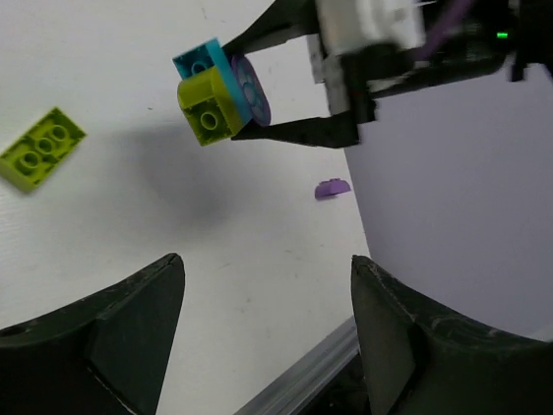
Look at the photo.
What's the depth to pixel (x=56, y=126)? Give it in mm.
Looks like 309 mm.
Could you tell me how far apart pixel (x=38, y=236) and pixel (x=13, y=343) really are? Give it in mm.
Just about 281 mm.
Which is at a greater distance from the camera, pixel (x=537, y=181) or pixel (x=38, y=236)?
pixel (x=537, y=181)
